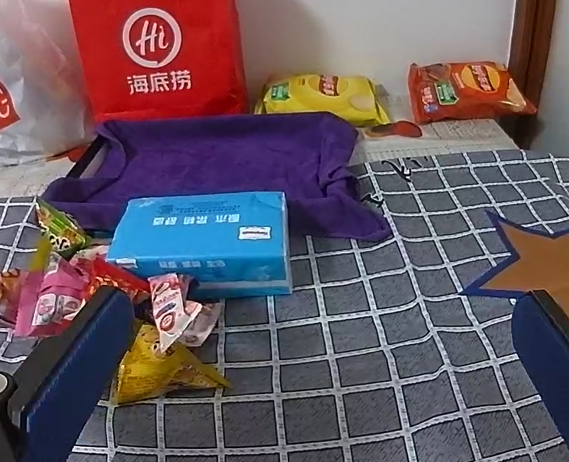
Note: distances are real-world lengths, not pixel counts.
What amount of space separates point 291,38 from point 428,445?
589 millimetres

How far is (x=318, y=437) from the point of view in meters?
0.283

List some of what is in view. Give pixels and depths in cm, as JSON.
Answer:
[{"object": "yellow chip bag", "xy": [319, 95], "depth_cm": 61.6}, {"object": "orange chip bag", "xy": [467, 91], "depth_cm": 61.0}, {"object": "purple cloth", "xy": [221, 163], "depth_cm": 56.2}, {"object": "blue tissue box", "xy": [207, 239], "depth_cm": 36.7}, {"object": "red paper bag", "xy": [156, 33], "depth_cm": 53.3}]

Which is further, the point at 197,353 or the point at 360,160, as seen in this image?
the point at 360,160

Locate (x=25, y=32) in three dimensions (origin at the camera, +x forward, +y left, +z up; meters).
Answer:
(0.506, 0.373, 0.260)

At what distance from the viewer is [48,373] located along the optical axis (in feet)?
0.252

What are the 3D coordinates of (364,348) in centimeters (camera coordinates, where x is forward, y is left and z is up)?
(34.1, -6.1, -9.4)

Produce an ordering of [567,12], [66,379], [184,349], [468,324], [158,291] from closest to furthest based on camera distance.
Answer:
[66,379] < [184,349] < [158,291] < [468,324] < [567,12]

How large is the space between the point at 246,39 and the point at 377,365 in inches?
20.76

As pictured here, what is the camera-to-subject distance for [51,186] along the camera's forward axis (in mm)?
475

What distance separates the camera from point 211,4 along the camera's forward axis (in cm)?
50.6

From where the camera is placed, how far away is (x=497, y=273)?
0.374 m

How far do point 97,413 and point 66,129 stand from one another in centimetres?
46.3

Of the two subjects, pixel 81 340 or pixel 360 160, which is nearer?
pixel 81 340

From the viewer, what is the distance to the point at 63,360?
82 mm

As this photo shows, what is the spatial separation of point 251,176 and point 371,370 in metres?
0.292

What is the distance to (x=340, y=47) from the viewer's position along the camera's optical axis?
655 mm

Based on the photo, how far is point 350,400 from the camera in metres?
0.301
